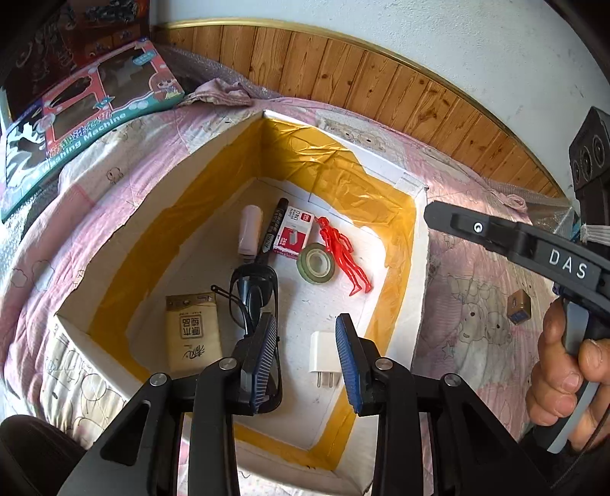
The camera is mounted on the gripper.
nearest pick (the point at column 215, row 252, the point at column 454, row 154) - The point at column 215, row 252
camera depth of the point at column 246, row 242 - 25.7 centimeters
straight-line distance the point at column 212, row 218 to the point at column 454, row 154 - 71.4 centimeters
